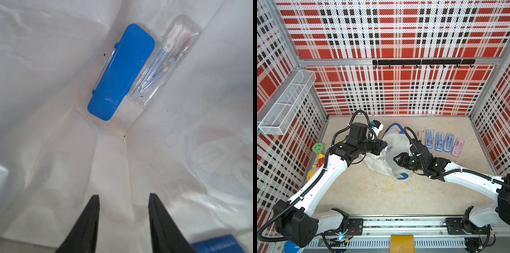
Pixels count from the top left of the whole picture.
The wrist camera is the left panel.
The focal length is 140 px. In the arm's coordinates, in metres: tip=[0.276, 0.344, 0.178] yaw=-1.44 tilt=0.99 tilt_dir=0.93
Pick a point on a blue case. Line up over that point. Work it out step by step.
Blue case: pixel (122, 70)
Going straight down, the gripper lands at: (204, 176)
Gap right in the picture ≈ -0.094 m
Gap up in the picture ≈ 0.164 m
Picture right, in the arm's axes = (cos(yaw), sin(yaw)) = (cos(-1.44), sin(-1.44)) = (0.130, -0.991)
Picture up, in the arm's axes = (-sin(yaw), cos(yaw)) = (0.991, 0.130)
Move = gap right * picture right + gap up * picture up = -0.094 * (0.130, -0.991) + 0.164 * (0.991, 0.130) = (0.150, 0.114) m
New position = tip + move = (0.276, 0.344) + (0.150, 0.114) = (0.426, 0.458) m
Length of the move = sqrt(0.150^2 + 0.114^2) = 0.188 m
Lined up to begin with (within 0.02 m)? 0.188 >= 0.02, so no
